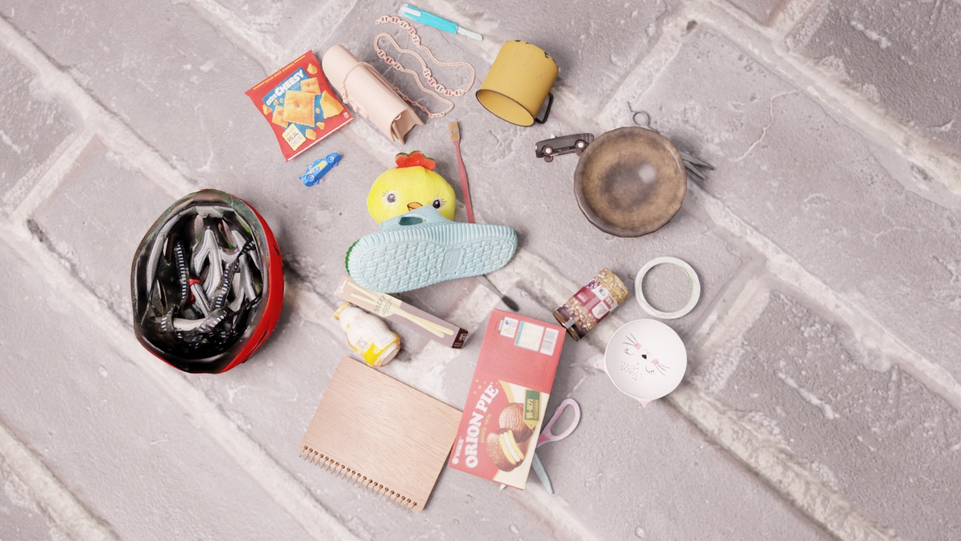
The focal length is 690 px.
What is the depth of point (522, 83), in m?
1.012
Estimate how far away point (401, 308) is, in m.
1.007
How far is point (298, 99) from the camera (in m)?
1.099
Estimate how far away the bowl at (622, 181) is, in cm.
102.4
